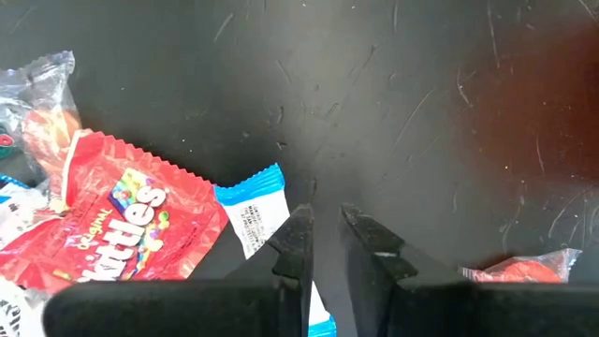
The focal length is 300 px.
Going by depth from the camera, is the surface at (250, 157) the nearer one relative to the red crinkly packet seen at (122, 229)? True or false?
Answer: False.
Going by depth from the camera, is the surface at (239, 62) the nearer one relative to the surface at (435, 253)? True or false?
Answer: True.
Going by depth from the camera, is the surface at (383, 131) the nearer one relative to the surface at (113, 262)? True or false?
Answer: False.
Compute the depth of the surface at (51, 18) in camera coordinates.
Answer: 13.2 cm.
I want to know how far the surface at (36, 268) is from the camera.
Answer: 12.2 cm.
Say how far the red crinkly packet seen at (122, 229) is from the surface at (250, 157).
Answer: 6.3 cm.
